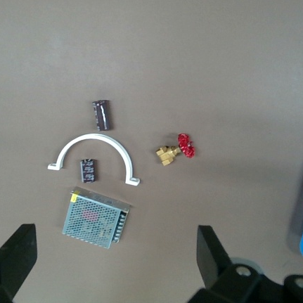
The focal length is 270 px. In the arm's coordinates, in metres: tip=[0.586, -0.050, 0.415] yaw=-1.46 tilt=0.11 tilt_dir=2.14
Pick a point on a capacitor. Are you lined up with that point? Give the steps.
Capacitor: at (102, 115)
Spot straight below the gripper: (148, 139)
Gap right in the picture: about -0.093 m
Gap up in the picture: about 0.055 m
Picture right, in the arm's axes = (cos(yaw), sin(yaw)) = (cos(-1.46), sin(-1.46)) = (0.111, -0.994)
Picture up, in the arm's axes = (-sin(yaw), cos(yaw)) = (0.994, 0.111)
Move = gap right * picture right + gap up * picture up = -0.093 * (0.111, -0.994) + 0.055 * (0.994, 0.111) = (0.044, 0.099) m
Goal = tip + move = (0.586, -0.050) + (0.044, 0.099) = (0.630, 0.049) m
Length of the move = sqrt(0.044^2 + 0.099^2) = 0.108 m
Lined up (within 0.02 m)? 0.108 >= 0.02, so no
